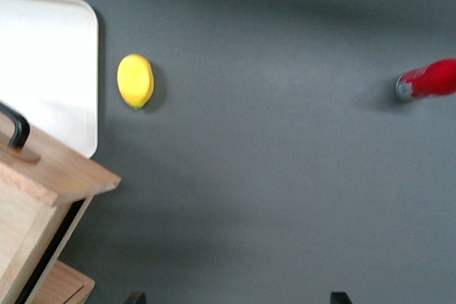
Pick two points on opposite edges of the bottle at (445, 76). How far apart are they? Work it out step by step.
Physical size ≈ 4.9 cm
Opposite edges: (440, 61), (451, 93)
Size in the image = √((451 - 440)² + (93 - 61)²) = 34 px
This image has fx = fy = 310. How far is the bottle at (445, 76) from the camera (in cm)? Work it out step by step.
Distance from the camera = focal length · physical size / size in the image = 310 · 4.9 / 34 = 44.7 cm
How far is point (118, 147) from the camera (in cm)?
57.4
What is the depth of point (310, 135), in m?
0.58
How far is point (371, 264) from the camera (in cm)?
63.4
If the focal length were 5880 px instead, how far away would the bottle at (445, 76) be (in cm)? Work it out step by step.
Distance from the camera = focal length · physical size / size in the image = 5880 · 4.9 / 34 = 847.4 cm
